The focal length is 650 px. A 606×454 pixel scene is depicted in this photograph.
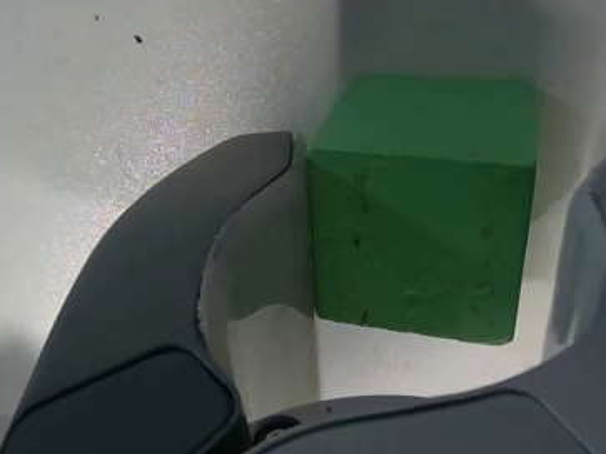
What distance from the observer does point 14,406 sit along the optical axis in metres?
0.268

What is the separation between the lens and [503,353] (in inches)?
6.99

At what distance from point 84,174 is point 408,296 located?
112 millimetres

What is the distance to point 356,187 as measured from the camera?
0.359 ft

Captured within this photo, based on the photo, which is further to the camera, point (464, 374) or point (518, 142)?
point (464, 374)

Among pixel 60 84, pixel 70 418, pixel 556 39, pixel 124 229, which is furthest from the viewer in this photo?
pixel 60 84

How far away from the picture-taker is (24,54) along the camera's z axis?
170mm

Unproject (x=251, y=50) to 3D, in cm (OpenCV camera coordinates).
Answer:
(-1.2, -4.1, 15.0)

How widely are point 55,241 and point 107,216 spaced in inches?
0.98

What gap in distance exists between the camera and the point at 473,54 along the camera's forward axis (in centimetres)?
13.6

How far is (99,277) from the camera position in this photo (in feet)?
0.278

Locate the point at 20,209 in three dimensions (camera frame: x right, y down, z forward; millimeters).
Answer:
(-88, -6, 203)

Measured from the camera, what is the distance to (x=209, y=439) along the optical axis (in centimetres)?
6.5

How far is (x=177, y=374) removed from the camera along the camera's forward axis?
0.071 meters

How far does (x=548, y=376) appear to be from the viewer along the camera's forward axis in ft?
0.206

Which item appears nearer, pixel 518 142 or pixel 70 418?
pixel 70 418

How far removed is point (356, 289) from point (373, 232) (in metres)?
0.012

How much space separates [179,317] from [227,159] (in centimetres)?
3.6

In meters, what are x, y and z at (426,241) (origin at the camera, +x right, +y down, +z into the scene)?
(0.021, 0.002, 0.110)

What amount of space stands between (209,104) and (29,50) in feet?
0.170

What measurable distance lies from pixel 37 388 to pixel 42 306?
16.7 centimetres

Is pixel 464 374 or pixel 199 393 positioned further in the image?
pixel 464 374

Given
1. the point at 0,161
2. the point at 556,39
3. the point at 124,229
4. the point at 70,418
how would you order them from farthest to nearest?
the point at 0,161, the point at 556,39, the point at 124,229, the point at 70,418
